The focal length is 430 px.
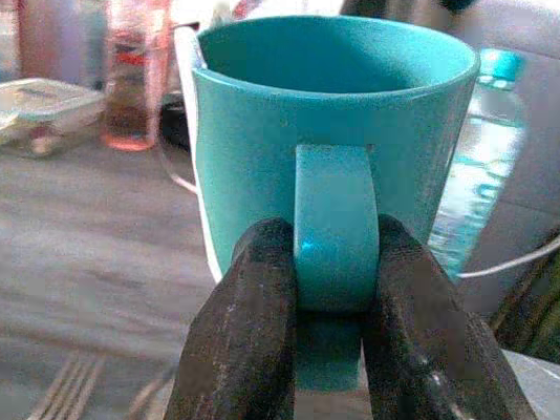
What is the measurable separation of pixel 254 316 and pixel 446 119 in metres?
0.069

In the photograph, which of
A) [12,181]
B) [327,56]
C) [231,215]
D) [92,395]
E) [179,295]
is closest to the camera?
[231,215]

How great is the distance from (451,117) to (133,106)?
546 millimetres

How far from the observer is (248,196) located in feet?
0.351

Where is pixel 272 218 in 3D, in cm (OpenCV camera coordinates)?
(-0.2, 0.2, 9.5)

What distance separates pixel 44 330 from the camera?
0.271 m

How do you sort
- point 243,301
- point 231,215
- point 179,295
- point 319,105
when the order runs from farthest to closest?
1. point 179,295
2. point 231,215
3. point 319,105
4. point 243,301

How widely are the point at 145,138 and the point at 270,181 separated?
1.715 ft

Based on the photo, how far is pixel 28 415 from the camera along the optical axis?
219 millimetres

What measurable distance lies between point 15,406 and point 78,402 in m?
0.030

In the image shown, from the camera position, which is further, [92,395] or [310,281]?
[92,395]

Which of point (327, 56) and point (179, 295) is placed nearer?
point (327, 56)

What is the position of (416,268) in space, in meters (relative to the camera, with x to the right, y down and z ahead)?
(0.022, 0.009, 0.069)

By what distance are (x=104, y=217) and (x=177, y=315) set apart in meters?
0.152

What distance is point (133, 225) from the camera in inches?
15.97

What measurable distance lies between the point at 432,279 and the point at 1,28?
2.168ft

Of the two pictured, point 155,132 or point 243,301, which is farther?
point 155,132

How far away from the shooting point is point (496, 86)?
29.9 centimetres

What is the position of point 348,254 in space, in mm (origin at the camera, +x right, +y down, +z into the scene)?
(11, 7, 71)

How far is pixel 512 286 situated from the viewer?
688mm

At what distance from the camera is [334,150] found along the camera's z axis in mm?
89

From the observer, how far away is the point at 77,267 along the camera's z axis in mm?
334

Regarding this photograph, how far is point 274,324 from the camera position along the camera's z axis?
0.061 m
